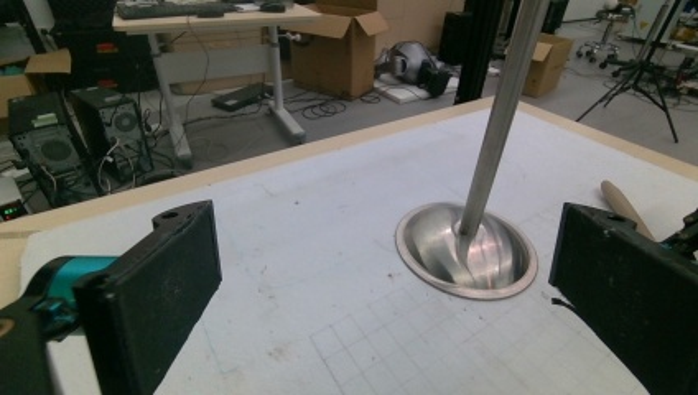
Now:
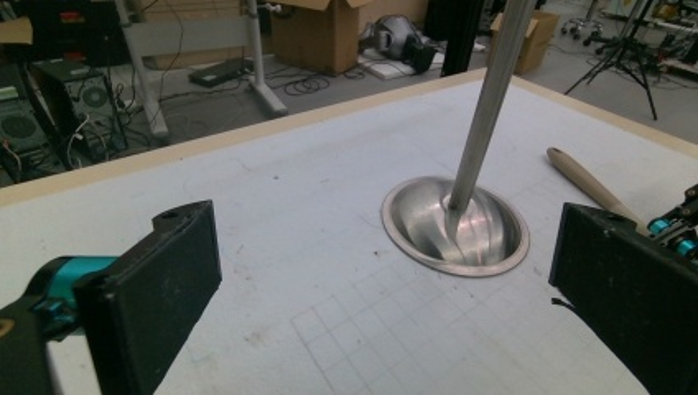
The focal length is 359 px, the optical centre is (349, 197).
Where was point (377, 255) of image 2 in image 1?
[391, 278]
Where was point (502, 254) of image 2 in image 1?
[511, 278]
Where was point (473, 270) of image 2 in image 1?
[482, 293]
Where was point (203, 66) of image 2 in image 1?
[226, 91]
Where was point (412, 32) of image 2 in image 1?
[427, 57]
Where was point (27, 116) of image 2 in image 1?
[64, 140]
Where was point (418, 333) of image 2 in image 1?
[429, 352]
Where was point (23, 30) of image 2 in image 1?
[63, 60]
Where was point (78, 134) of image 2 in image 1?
[108, 156]
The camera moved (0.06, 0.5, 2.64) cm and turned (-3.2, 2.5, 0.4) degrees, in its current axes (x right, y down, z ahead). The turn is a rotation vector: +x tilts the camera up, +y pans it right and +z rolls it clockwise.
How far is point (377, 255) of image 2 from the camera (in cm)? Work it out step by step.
Same point in image 1: (391, 278)
Lens distortion: small
Without the rotation = (391, 278) rotated by (3.2, -2.5, -0.4) degrees = (375, 257)
Parallax in x = 375 - 377 = -2 px, too small to triangulate
Depth ≈ 33.0 cm
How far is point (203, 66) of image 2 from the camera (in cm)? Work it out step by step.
Same point in image 1: (226, 91)
Lens distortion: small
Without the rotation = (226, 91) rotated by (3.2, -2.5, -0.4) degrees = (205, 68)
Parallax in x = 205 - 203 = 2 px, too small to triangulate
Depth ≈ 234.1 cm
